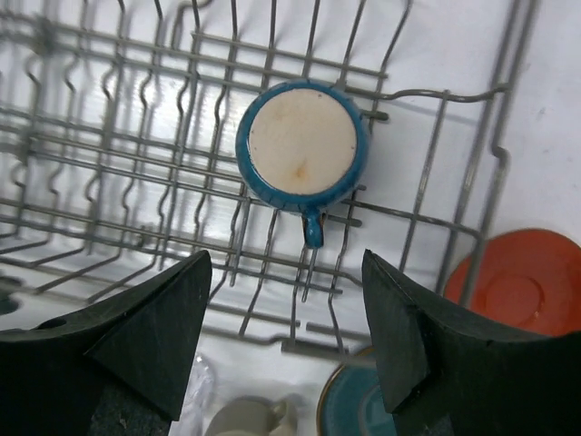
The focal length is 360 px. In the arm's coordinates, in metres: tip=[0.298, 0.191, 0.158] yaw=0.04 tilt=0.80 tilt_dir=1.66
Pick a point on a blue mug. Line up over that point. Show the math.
Blue mug: at (303, 133)
Spot straight below the gripper: (302, 227)
Error right in the image ≈ 0.005 m
Error up in the image ≈ 0.062 m
Image right, in the arm's axes = (cos(yaw), sin(yaw)) = (cos(0.04), sin(0.04)) = (0.999, 0.040)
Image up, in the arm's axes = (-sin(yaw), cos(yaw)) = (-0.040, 0.999)
Move = error right × image right + error up × image up = 0.005 × (0.999, 0.040) + 0.062 × (-0.040, 0.999) = (0.003, 0.062) m
New position = tip + move = (0.298, 0.191) + (0.003, 0.062) = (0.301, 0.253) m
Distance to move = √(0.003² + 0.062²) = 0.062 m
Already lined up (within 0.02 m)? 0.062 ≥ 0.02, so no
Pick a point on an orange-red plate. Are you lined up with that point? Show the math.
Orange-red plate: at (529, 277)
Spot straight below the gripper: (302, 227)
Error right in the image ≈ 0.178 m
Error up in the image ≈ -0.039 m
Image right, in the arm's axes = (cos(yaw), sin(yaw)) = (cos(0.04), sin(0.04)) = (0.999, 0.040)
Image up, in the arm's axes = (-sin(yaw), cos(yaw)) = (-0.040, 0.999)
Move = error right × image right + error up × image up = 0.178 × (0.999, 0.040) + (-0.039) × (-0.040, 0.999) = (0.179, -0.032) m
New position = tip + move = (0.298, 0.191) + (0.179, -0.032) = (0.477, 0.159) m
Distance to move = √(0.179² + (-0.032)²) = 0.182 m
Lined up (within 0.02 m)? 0.182 ≥ 0.02, so no
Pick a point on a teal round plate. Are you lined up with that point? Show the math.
Teal round plate: at (349, 411)
Spot straight below the gripper: (302, 227)
Error right in the image ≈ 0.040 m
Error up in the image ≈ -0.156 m
Image right, in the arm's axes = (cos(yaw), sin(yaw)) = (cos(0.04), sin(0.04)) = (0.999, 0.040)
Image up, in the arm's axes = (-sin(yaw), cos(yaw)) = (-0.040, 0.999)
Move = error right × image right + error up × image up = 0.040 × (0.999, 0.040) + (-0.156) × (-0.040, 0.999) = (0.046, -0.154) m
New position = tip + move = (0.298, 0.191) + (0.046, -0.154) = (0.344, 0.037) m
Distance to move = √(0.046² + (-0.154)²) = 0.161 m
Lined up (within 0.02 m)? 0.161 ≥ 0.02, so no
